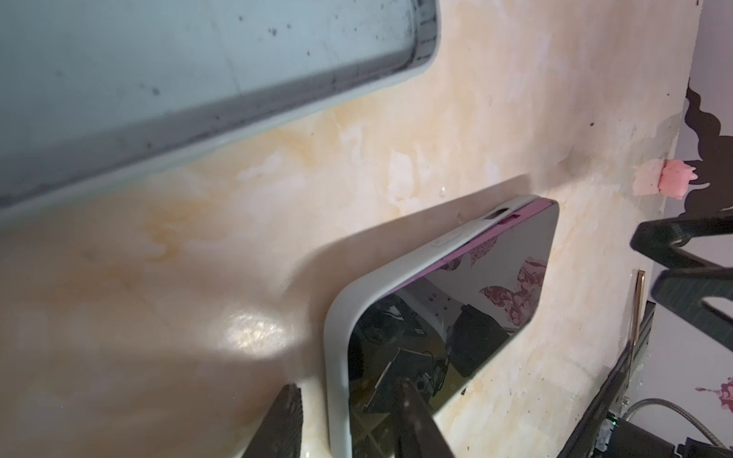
### between the phone case @ (x=335, y=346) and the surface at (x=480, y=109) which is further from camera
My answer is the surface at (x=480, y=109).

### Which is closer: the surface at (x=149, y=326), the surface at (x=419, y=235)?
The surface at (x=149, y=326) is the nearer one.

### Give me the range from the camera to the surface at (x=265, y=75). Round it.
The depth is 0.07 m.

